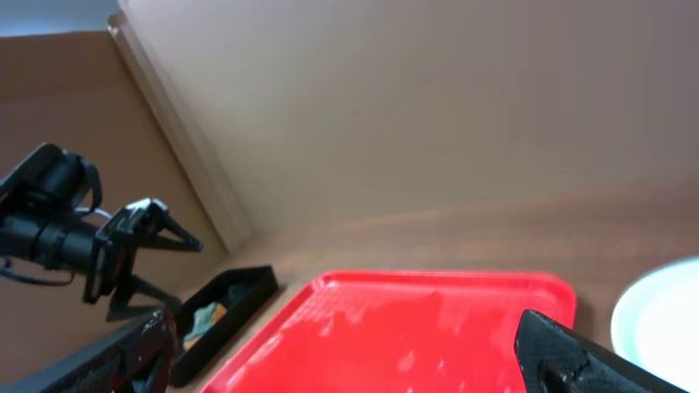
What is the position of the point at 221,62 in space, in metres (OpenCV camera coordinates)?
(-0.306, -0.324, 0.863)

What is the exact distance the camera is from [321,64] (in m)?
0.706

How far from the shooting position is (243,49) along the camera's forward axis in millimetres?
802

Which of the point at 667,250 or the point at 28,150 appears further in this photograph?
the point at 28,150

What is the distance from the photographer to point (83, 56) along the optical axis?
896mm

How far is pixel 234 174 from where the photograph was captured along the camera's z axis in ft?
3.441

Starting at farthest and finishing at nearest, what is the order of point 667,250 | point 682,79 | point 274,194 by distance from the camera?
point 274,194
point 682,79
point 667,250

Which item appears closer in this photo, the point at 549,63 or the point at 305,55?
the point at 549,63

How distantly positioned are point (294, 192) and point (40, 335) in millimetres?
621

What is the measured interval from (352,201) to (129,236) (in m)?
0.531

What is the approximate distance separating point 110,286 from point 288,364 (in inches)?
9.38

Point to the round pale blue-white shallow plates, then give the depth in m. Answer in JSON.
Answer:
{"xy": [661, 317], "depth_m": 0.294}

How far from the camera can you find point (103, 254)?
1.199 feet

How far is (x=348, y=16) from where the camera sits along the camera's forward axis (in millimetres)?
627

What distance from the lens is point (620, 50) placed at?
0.447m

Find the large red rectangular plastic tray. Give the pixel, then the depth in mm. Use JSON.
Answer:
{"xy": [437, 317], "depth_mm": 423}

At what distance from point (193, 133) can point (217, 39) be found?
0.338 meters

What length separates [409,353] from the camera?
1.280ft

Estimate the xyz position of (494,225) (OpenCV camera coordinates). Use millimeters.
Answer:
(235, 48, 562)
